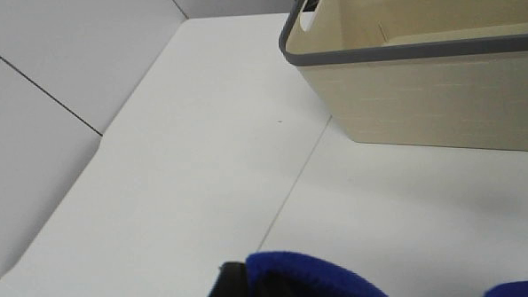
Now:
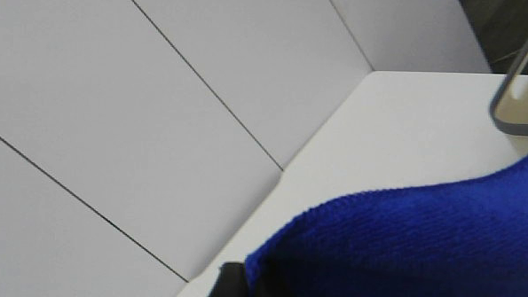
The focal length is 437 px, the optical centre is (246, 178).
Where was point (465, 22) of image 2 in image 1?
out of view
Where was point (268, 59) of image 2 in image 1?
[59, 6]
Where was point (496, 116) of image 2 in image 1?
[286, 50]
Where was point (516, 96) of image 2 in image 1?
[304, 28]
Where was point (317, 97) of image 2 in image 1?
[128, 50]
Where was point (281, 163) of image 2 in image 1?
[99, 127]
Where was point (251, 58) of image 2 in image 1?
[36, 4]
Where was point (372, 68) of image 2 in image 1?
[186, 16]
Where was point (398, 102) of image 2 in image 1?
[212, 50]
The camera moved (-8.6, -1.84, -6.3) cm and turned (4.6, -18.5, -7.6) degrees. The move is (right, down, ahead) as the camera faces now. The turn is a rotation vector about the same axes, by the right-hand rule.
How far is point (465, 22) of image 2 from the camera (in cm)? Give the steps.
In image 1: out of view, so can't triangulate
Depth ≈ 140.7 cm
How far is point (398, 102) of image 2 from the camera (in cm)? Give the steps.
In image 1: (212, 50)
Lens distortion: small
Without the rotation = (212, 50) rotated by (-4.6, 18.5, 7.6) degrees = (370, 90)
Disparity in x = 370 - 398 = -28 px
Pixels from centre = 370 - 246 = 124 px
Depth = (focal length · move right - pixels from centre · move ahead) / disparity = (437 · (-8.6) - 124 · (-6.3)) / (-28) = (-3758.2 - (-781.2)) / (-28) = -2977 / (-28) = 106.3 cm
